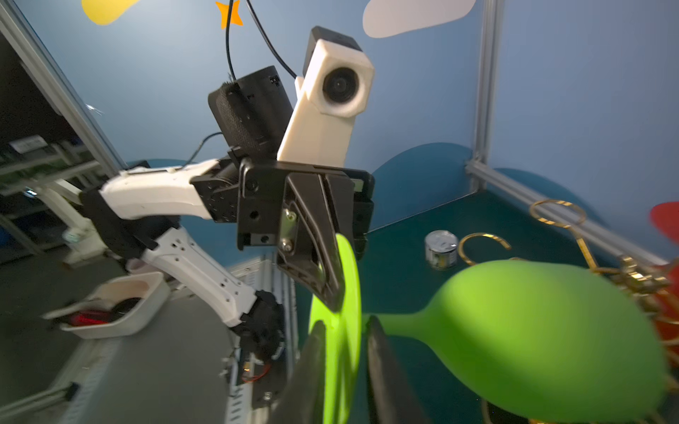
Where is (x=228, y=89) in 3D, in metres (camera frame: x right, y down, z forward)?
(-0.102, -0.088, 0.215)

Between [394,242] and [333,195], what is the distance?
2.029 ft

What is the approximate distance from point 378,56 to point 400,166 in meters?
0.310

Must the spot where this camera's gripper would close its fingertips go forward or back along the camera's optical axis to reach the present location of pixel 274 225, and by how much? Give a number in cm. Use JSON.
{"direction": "forward", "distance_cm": 7.4}

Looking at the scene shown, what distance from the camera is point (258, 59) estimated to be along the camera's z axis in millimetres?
567

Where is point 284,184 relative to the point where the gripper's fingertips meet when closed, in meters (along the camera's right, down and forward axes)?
(-0.037, -0.056, 0.062)

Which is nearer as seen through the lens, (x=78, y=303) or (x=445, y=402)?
(x=445, y=402)

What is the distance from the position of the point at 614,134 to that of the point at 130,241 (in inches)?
34.95

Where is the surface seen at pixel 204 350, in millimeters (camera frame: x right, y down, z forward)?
(-331, 355, 577)

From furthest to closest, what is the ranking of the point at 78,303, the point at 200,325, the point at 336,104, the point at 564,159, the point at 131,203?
the point at 78,303 → the point at 200,325 → the point at 564,159 → the point at 131,203 → the point at 336,104

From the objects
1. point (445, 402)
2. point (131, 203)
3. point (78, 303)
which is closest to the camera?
point (131, 203)

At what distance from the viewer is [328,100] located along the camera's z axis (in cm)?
14.3

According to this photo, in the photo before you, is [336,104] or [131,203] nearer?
[336,104]

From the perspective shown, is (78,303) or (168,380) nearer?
(168,380)

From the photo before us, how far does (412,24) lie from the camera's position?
2.007ft

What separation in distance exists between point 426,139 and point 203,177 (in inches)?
26.14

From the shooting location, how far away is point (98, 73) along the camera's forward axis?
20.05 inches

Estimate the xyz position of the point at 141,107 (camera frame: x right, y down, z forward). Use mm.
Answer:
(-465, -188, 554)

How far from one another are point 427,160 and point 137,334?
97.5cm

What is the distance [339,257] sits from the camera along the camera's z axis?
120 mm

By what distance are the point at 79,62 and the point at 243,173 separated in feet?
2.093

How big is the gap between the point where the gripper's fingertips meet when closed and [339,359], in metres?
0.014

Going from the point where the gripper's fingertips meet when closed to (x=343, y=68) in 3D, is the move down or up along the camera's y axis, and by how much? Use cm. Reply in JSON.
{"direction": "up", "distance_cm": 11.8}

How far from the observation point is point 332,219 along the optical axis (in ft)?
0.442

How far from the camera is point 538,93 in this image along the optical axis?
58.9 cm

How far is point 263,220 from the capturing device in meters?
0.165

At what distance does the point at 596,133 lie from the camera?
49.8cm
